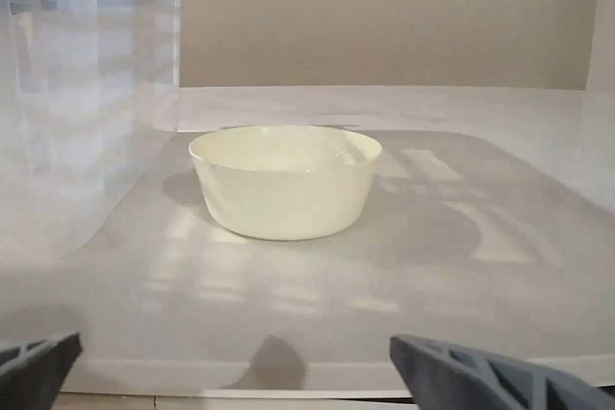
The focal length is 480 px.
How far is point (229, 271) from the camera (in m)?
0.249
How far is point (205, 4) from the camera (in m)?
1.099
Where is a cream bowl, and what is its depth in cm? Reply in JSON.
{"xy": [272, 183], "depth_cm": 25.2}
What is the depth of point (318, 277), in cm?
24.1
